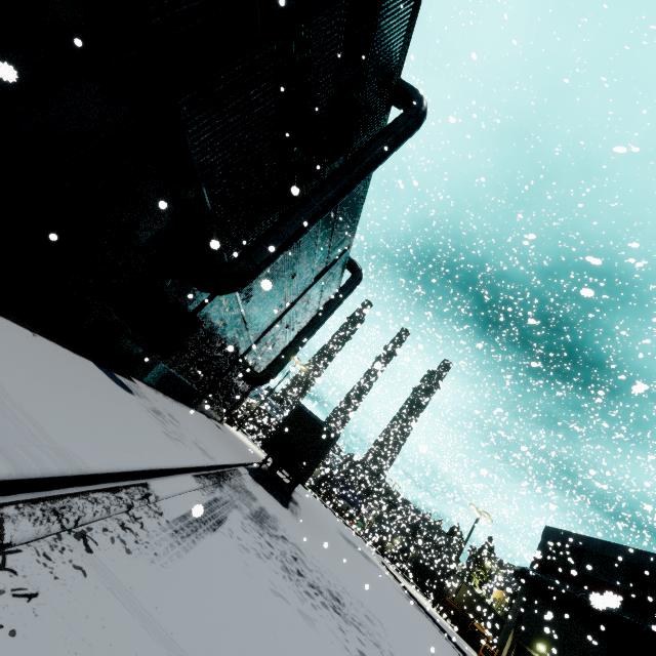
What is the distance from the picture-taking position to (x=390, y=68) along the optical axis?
12625 millimetres

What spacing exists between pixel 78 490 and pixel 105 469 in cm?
32

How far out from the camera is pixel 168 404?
12547mm

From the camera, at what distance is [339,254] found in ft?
76.8

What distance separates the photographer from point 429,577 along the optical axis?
149 feet

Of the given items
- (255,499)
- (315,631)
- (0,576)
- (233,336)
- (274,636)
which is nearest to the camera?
(0,576)

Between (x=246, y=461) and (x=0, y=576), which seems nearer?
(x=0, y=576)

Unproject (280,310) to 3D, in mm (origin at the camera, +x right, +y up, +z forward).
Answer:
(-2990, 1125, 20578)

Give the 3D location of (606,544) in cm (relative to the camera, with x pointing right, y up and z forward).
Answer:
(1872, -1458, 2206)

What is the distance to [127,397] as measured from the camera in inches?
315

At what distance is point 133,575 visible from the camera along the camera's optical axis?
3051 mm

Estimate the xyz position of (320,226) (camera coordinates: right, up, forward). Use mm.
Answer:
(-400, 5305, 17062)

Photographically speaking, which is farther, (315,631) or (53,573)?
(315,631)

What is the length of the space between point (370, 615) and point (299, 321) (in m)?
19.5

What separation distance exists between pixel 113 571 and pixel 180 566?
116cm

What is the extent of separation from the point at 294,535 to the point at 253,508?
2337mm

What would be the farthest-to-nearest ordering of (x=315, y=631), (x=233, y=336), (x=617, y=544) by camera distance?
1. (x=617, y=544)
2. (x=233, y=336)
3. (x=315, y=631)

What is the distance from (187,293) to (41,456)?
9006mm

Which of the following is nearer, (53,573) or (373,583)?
(53,573)

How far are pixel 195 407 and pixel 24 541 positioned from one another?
57.0 feet

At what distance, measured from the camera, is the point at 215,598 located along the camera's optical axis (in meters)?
3.79

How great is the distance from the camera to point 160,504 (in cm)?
484

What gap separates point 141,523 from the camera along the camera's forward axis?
13.0 feet
